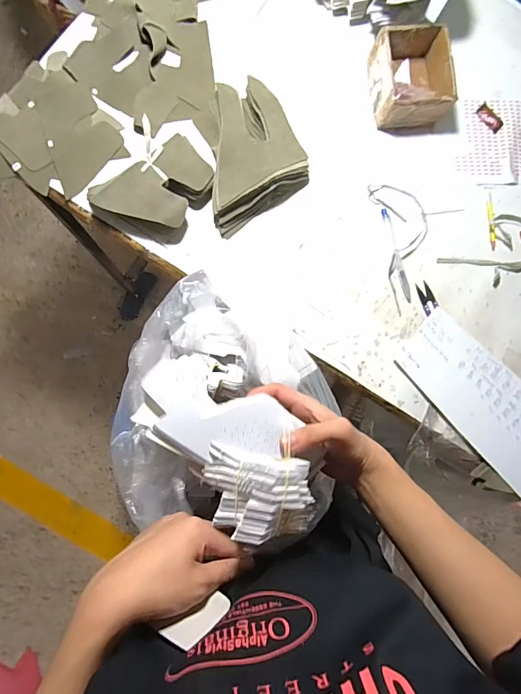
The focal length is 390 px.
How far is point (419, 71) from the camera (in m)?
0.568
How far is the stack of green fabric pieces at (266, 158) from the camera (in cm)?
57.1
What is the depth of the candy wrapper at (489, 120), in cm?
63.8
